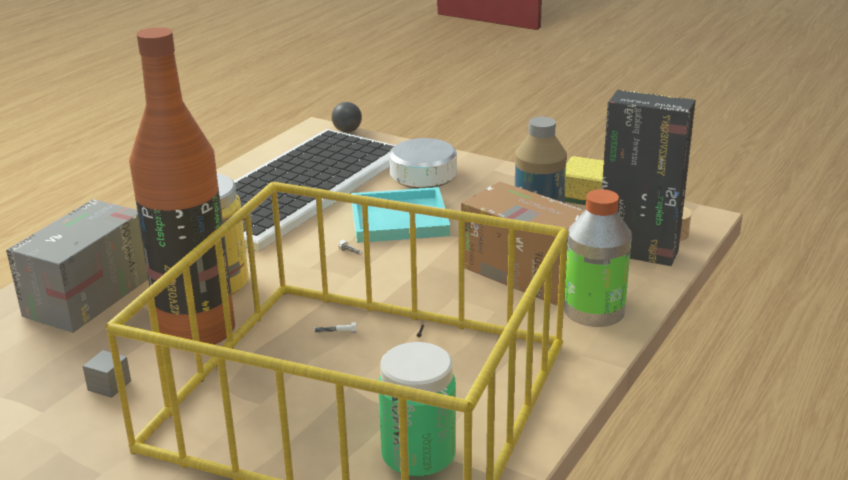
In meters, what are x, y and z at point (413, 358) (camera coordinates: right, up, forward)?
(-0.008, -0.093, 0.832)

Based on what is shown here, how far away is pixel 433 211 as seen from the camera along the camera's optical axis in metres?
0.99

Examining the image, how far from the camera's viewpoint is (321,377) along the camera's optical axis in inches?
30.03

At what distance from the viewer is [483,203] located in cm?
110.4

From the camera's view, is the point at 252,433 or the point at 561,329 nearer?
the point at 252,433

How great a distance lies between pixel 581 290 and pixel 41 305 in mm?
531

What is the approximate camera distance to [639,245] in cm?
114.3

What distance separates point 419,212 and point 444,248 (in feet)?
0.64

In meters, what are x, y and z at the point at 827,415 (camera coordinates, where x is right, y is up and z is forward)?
(0.818, -0.356, 2.148)

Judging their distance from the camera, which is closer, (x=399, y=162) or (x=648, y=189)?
(x=648, y=189)

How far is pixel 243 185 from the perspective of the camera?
1.30 metres

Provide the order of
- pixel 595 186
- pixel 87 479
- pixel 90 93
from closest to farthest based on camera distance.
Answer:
pixel 87 479 → pixel 595 186 → pixel 90 93

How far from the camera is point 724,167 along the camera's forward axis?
3.20 meters

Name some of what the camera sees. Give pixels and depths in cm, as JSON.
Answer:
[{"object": "jar", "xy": [422, 419], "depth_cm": 81.8}, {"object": "cube", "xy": [104, 374], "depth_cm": 94.0}]

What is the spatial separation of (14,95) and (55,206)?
1.00 metres

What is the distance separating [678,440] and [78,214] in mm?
1376

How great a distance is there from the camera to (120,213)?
3.603 feet

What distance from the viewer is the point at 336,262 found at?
1.16 m
